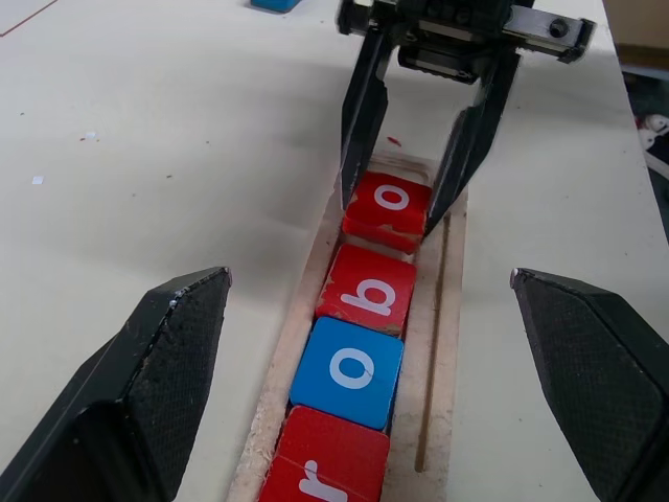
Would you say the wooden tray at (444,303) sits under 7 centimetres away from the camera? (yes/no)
No.
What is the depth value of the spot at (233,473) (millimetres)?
125 millimetres.
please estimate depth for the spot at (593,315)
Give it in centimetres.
7.3 centimetres.
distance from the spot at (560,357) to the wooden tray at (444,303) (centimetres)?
7.4 centimetres.
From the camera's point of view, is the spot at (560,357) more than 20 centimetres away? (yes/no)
No.
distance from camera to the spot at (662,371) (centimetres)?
6.0 centimetres.
